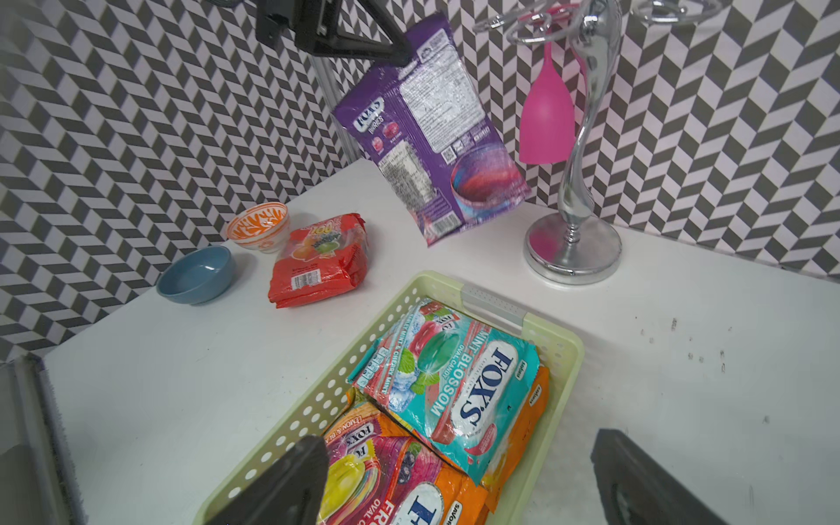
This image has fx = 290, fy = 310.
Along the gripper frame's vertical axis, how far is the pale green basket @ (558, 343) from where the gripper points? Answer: Down by 100 millimetres.
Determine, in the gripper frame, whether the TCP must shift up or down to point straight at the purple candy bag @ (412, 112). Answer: Up.
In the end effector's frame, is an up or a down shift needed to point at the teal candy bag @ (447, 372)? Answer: Down.
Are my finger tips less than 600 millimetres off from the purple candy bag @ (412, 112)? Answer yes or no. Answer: Yes.
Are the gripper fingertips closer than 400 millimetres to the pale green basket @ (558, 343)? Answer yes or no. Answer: Yes.
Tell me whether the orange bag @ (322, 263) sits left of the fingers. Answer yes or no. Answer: Yes.
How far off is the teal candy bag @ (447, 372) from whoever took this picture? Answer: Approx. 292 millimetres.
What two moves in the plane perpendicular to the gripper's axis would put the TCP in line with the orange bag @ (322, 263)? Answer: Left by 187 millimetres, then down by 104 millimetres.
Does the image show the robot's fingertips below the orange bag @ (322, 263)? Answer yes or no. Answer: Yes.
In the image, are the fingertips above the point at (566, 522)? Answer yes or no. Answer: Yes.
